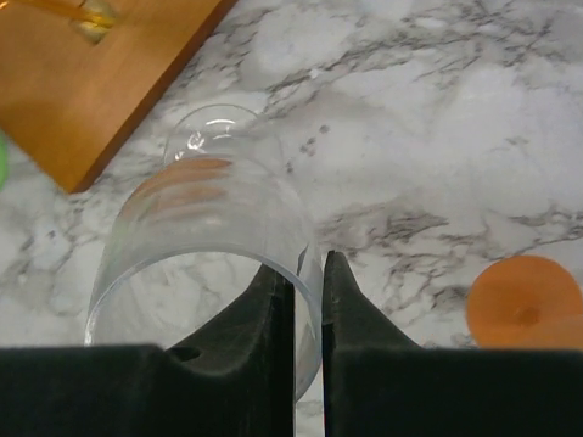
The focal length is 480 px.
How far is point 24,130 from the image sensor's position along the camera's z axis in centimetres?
34.6

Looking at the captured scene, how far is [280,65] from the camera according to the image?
12.45 inches

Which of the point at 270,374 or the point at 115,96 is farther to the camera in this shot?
the point at 115,96

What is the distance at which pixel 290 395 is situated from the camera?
107mm

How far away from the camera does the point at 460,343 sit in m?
0.32

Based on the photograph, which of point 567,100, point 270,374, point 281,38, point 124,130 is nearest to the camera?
point 270,374

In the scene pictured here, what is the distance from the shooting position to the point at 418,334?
1.063ft

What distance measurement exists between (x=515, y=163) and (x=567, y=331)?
0.13 metres

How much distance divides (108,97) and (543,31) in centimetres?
28.4

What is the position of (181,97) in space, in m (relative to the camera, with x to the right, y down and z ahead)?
(-0.076, -0.084, 0.336)

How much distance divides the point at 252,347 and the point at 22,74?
1.115 ft

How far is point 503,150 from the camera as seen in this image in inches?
11.49

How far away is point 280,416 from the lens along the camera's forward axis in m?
0.09

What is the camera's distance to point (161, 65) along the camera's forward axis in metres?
0.32

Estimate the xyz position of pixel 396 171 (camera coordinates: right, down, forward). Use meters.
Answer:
(0.069, -0.031, 0.310)

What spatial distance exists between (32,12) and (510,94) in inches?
12.66
